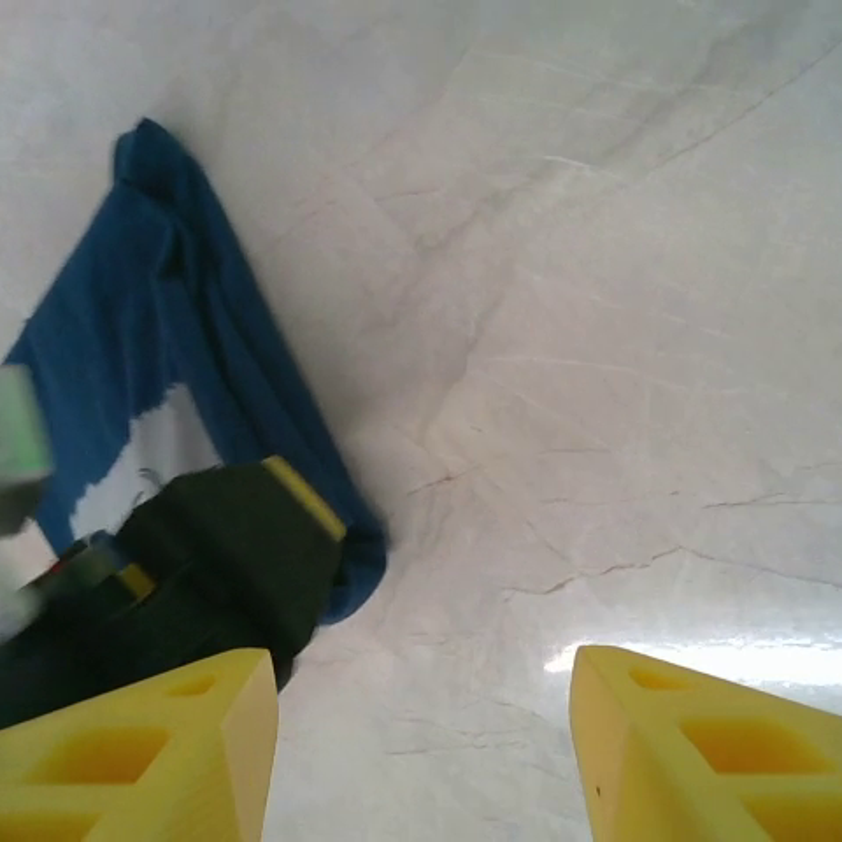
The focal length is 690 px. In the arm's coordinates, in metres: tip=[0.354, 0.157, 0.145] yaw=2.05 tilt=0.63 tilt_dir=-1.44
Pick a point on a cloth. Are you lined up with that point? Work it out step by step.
Cloth: at (165, 376)
Where the gripper would land if it went straight down: (681, 444)
Offset right in the image ≈ -0.227 m
Offset up in the image ≈ 0.000 m
Image right, in the arm's axes = (cos(yaw), sin(yaw)) = (cos(2.05), sin(2.05)) = (-0.461, 0.887)
Image up, in the arm's axes = (-sin(yaw), cos(yaw)) = (-0.887, -0.461)
Move = offset right × image right + offset up × image up = -0.227 × (-0.461, 0.887) + 0.000 × (-0.887, -0.461) = (0.105, -0.201) m
Goal = tip + move = (0.354, 0.157) + (0.105, -0.201) = (0.459, -0.044) m
Length of the move = √(0.105² + (-0.201)²) = 0.227 m
Lined up (within 0.02 m)? 0.227 ≥ 0.02, so no
